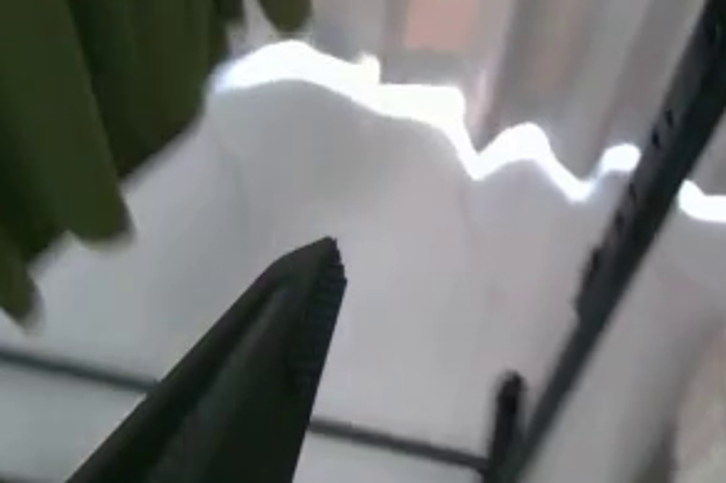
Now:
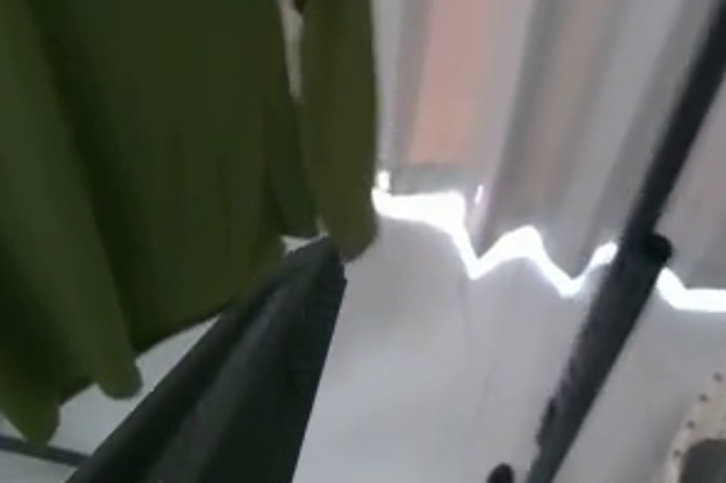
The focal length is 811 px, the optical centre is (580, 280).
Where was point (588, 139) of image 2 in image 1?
[605, 16]
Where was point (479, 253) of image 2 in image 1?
[479, 150]
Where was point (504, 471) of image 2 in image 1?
[512, 379]
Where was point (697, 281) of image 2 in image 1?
[717, 187]
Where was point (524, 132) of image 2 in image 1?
[532, 9]
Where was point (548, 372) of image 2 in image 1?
[559, 279]
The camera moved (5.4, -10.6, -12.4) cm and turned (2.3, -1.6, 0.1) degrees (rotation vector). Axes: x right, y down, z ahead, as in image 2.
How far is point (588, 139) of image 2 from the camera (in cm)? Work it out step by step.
Match in image 1: (605, 16)
Lens distortion: small
With the camera's turn undone = (605, 16) rotated by (-2.3, 1.6, -0.1) degrees = (627, 51)
Disparity in y = 51 - 139 = -88 px
Pixels from centre = 51 - 280 = -229 px
Depth = (focal length × move down - pixels from centre × move ahead) / disparity = (811 × (-10.6) - (-229) × (-12.4)) / (-88) = (-8596.6 - 2839.6) / (-88) = -11436.2 / (-88) = 130.0 cm
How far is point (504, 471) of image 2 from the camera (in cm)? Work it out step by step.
Match in image 1: (512, 379)
Lens distortion: small
With the camera's turn undone = (512, 379) rotated by (-2.3, 1.6, -0.1) degrees = (535, 412)
Disparity in y = 412 - 471 = -59 px
Pixels from centre = 412 - 280 = 132 px
Depth = (focal length × move down - pixels from centre × move ahead) / disparity = (811 × (-10.6) - 132 × (-12.4)) / (-59) = (-8596.6 - (-1636.8)) / (-59) = -6959.8 / (-59) = 118.0 cm
